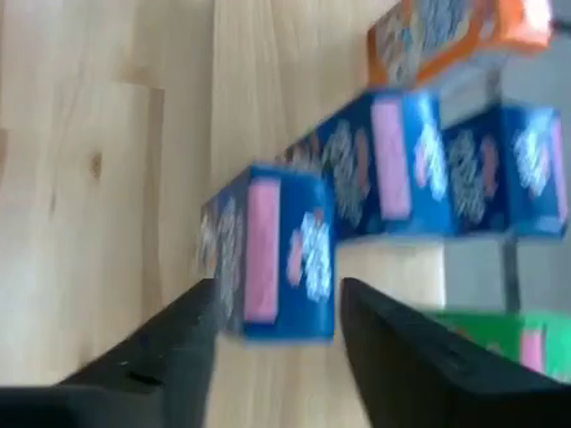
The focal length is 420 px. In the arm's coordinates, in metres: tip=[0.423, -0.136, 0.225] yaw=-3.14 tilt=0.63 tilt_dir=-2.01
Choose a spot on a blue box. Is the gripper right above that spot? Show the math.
Blue box: pixel (271, 252)
Going straight down, the gripper lands at: (229, 307)
Error right in the picture ≈ 0.014 m
Error up in the picture ≈ 0.021 m
Picture right, in the arm's axes = (cos(yaw), sin(yaw)) = (cos(-3.14), sin(-3.14)) = (-1.000, -0.002)
Picture up, in the arm's axes = (-sin(yaw), cos(yaw)) = (0.002, -1.000)
Move = error right × picture right + error up × picture up = 0.014 × (-1.000, -0.002) + 0.021 × (0.002, -1.000) = (-0.014, -0.021) m
Goal = tip + move = (0.423, -0.136) + (-0.014, -0.021) = (0.409, -0.157) m
Distance to move = √((-0.014)² + (-0.021)²) = 0.025 m
Lined up (within 0.02 m)? 0.025 ≥ 0.02, so no
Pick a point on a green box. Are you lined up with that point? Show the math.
Green box: pixel (509, 342)
Going straight down, the gripper lands at: (229, 307)
Error right in the picture ≈ 0.150 m
Error up in the picture ≈ -0.016 m
Picture right, in the arm's axes = (cos(yaw), sin(yaw)) = (cos(-3.14), sin(-3.14)) = (-1.000, -0.002)
Picture up, in the arm's axes = (-sin(yaw), cos(yaw)) = (0.002, -1.000)
Move = error right × picture right + error up × picture up = 0.150 × (-1.000, -0.002) + (-0.016) × (0.002, -1.000) = (-0.150, 0.016) m
Goal = tip + move = (0.423, -0.136) + (-0.150, 0.016) = (0.273, -0.120) m
Distance to move = √((-0.150)² + 0.016²) = 0.151 m
Lined up (within 0.02 m)? 0.151 ≥ 0.02, so no
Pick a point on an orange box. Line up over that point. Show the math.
Orange box: pixel (458, 31)
Going straight down, the gripper lands at: (229, 307)
Error right in the picture ≈ 0.148 m
Error up in the picture ≈ 0.171 m
Picture right, in the arm's axes = (cos(yaw), sin(yaw)) = (cos(-3.14), sin(-3.14)) = (-1.000, -0.002)
Picture up, in the arm's axes = (-sin(yaw), cos(yaw)) = (0.002, -1.000)
Move = error right × picture right + error up × picture up = 0.148 × (-1.000, -0.002) + 0.171 × (0.002, -1.000) = (-0.148, -0.171) m
Goal = tip + move = (0.423, -0.136) + (-0.148, -0.171) = (0.275, -0.307) m
Distance to move = √((-0.148)² + (-0.171)²) = 0.226 m
Lined up before the move (within 0.02 m)? 0.226 ≥ 0.02, so no
